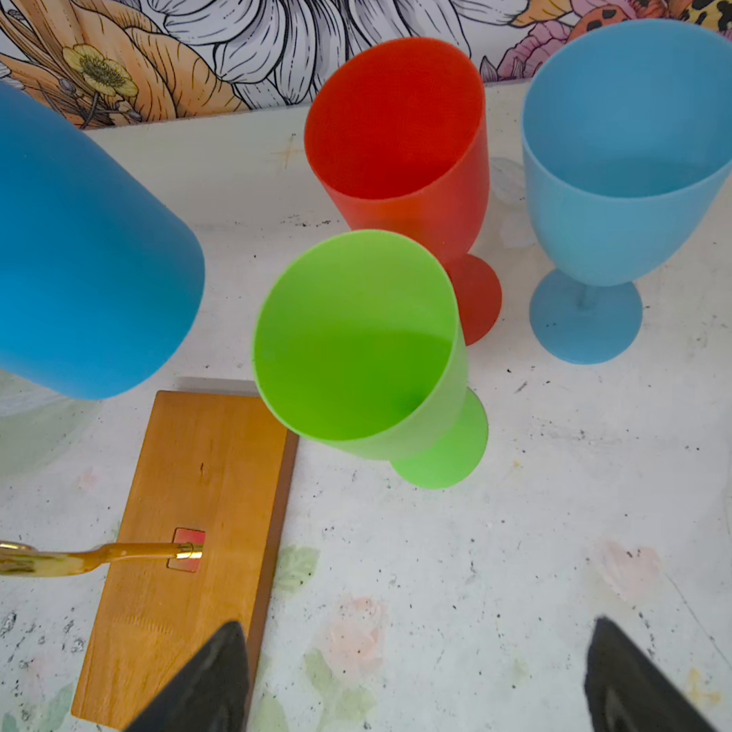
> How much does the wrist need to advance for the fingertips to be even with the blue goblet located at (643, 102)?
0.181 meters forward.
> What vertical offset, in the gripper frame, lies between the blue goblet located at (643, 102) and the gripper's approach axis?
You need 0.099 meters up.
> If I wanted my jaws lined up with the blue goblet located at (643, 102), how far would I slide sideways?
Just about 0.107 meters right.
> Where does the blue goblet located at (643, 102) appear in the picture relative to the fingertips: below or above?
The blue goblet located at (643, 102) appears above the fingertips in the picture.
